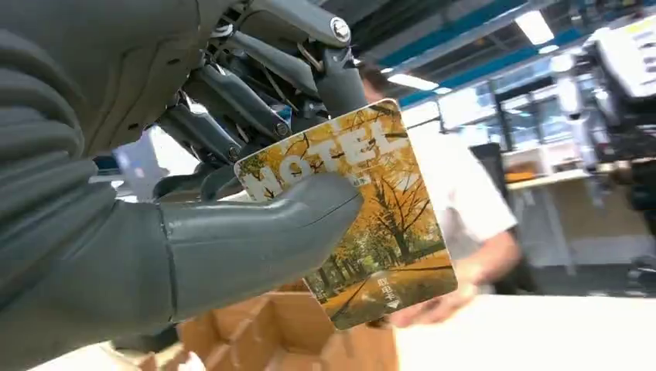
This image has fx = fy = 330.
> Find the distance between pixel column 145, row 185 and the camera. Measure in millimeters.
655 mm
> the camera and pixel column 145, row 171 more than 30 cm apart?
yep
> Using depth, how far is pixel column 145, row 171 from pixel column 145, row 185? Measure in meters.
0.031 m
